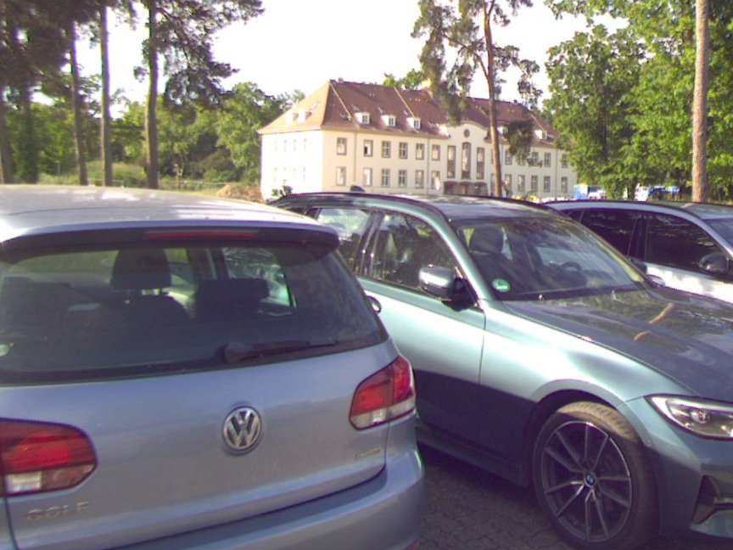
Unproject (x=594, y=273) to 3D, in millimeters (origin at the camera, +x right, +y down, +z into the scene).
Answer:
(1394, -4, 5015)

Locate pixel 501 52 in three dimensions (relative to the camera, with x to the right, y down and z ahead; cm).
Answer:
(986, -1554, 5935)

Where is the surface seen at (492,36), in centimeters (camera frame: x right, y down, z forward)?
(906, -1648, 5873)

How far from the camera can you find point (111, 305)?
4.76m

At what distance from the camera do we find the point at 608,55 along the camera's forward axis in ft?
244

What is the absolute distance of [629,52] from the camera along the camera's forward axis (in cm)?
7183

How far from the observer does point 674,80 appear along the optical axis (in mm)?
48420

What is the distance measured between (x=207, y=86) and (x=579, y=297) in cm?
4621

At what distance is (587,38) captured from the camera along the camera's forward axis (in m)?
72.6

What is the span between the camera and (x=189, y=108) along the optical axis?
165ft

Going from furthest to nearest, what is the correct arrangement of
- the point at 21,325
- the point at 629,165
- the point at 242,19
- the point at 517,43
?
the point at 629,165, the point at 517,43, the point at 242,19, the point at 21,325

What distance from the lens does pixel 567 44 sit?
249ft

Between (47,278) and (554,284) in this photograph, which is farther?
(554,284)

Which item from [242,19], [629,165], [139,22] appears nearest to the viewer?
[139,22]

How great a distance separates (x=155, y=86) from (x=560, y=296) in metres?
45.5

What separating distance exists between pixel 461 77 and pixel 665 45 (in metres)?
16.3

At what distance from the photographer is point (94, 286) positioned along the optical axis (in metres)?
2.65

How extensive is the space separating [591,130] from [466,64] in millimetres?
20329

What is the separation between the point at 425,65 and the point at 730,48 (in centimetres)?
2090

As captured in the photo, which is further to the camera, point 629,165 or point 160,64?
point 629,165

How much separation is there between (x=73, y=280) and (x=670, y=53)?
5101 cm

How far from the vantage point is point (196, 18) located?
49.8 meters

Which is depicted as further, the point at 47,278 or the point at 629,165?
the point at 629,165
